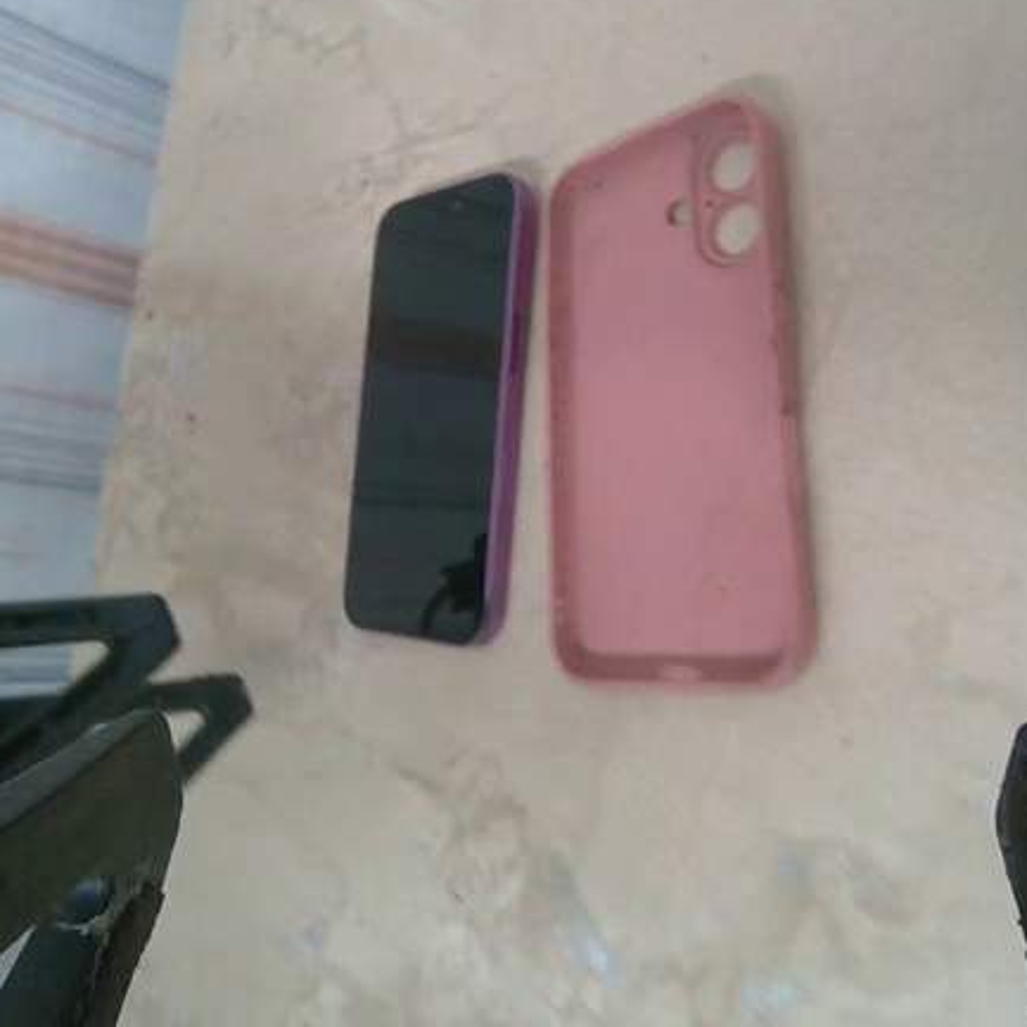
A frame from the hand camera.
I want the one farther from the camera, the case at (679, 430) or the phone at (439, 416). The phone is the more distant one.
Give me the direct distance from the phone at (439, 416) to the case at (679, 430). Somewhere around 3.4 inches.
